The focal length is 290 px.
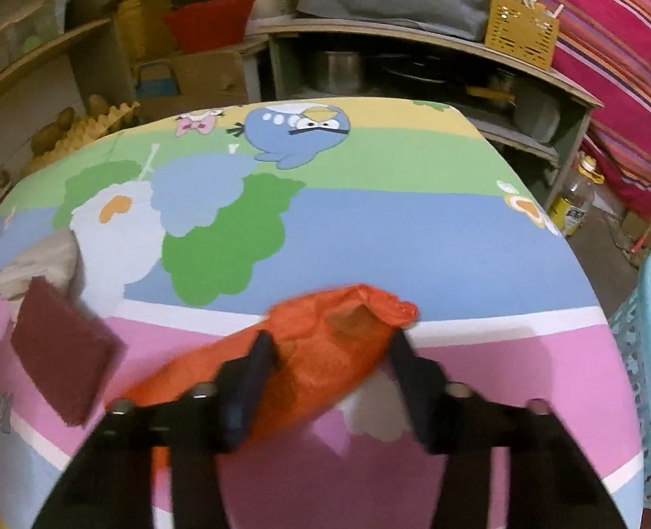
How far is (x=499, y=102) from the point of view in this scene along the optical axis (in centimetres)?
57.8

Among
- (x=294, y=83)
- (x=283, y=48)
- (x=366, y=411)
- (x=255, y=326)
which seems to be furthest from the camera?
(x=294, y=83)

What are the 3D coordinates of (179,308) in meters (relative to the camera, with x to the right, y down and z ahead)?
(-0.077, 0.024, 0.138)

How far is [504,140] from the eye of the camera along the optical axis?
0.542 m

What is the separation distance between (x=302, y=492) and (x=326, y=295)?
0.087m

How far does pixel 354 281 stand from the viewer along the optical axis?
145 millimetres

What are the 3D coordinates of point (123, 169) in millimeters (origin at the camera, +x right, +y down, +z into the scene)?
(-201, -93, 225)

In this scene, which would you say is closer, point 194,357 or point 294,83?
point 194,357

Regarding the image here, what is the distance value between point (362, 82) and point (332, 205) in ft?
2.031

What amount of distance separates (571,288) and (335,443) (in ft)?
0.539

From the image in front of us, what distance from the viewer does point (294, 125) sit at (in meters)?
0.249

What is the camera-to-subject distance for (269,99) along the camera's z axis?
627 millimetres

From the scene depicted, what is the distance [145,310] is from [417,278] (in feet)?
0.487

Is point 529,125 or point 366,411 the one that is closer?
point 366,411

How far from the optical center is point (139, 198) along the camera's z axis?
0.196 m

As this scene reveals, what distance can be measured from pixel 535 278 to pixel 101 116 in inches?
34.02

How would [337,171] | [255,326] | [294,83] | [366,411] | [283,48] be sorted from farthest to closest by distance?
[294,83] > [283,48] > [337,171] > [255,326] > [366,411]

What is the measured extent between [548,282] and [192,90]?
0.682 metres

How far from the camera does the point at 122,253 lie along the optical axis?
0.162 metres

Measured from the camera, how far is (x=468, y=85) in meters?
0.540

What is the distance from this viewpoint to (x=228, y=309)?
13.7 centimetres

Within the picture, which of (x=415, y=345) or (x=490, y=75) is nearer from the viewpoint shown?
(x=415, y=345)

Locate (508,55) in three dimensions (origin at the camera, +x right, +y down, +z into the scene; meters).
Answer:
(0.374, -0.426, 0.385)
